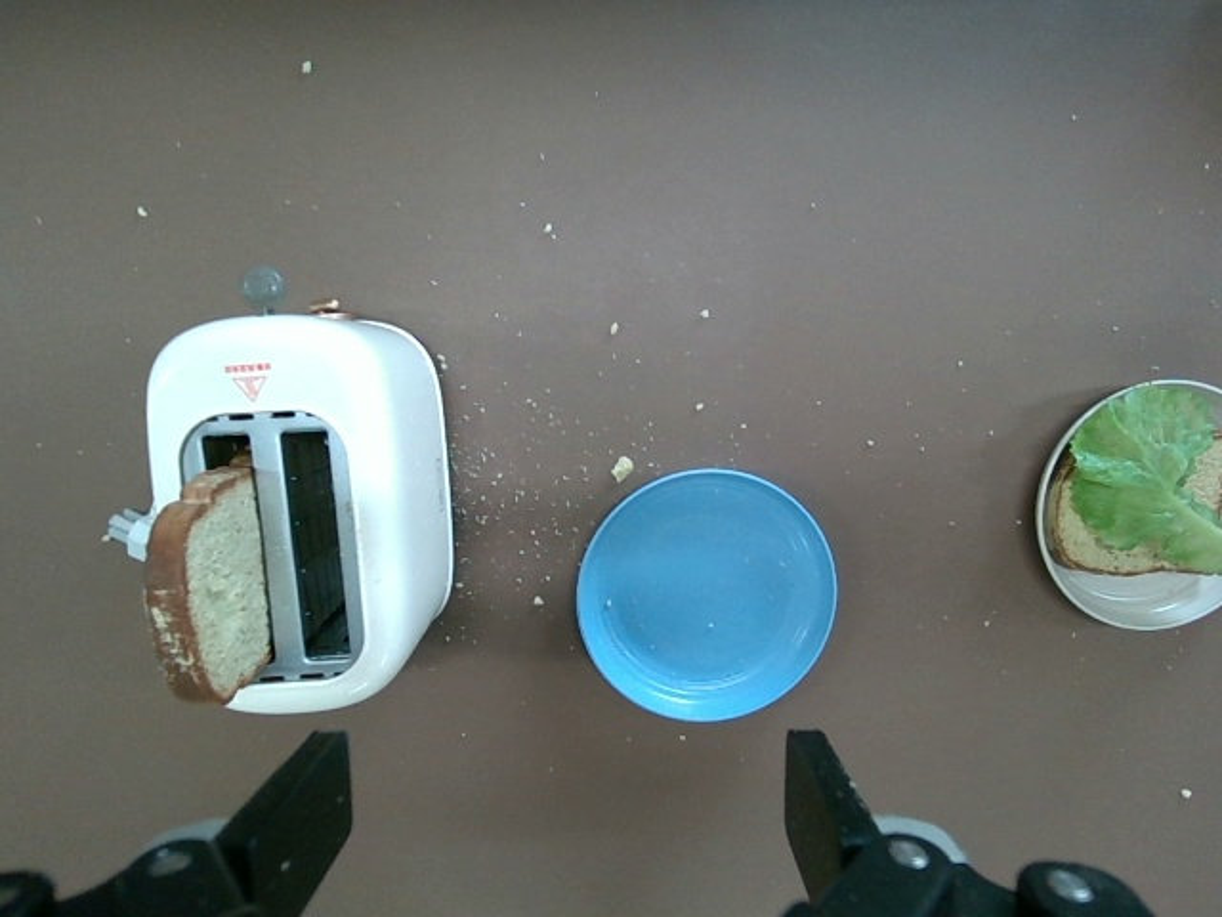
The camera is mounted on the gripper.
Operator: If a scanner moves across this frame right to left, which of the white toaster or the ruffled lettuce leaf gets scanned earlier?
Robot: the ruffled lettuce leaf
Operator: If the ruffled lettuce leaf got shoved toward the white toaster, would it move to the right from the camera's view?
Robot: no
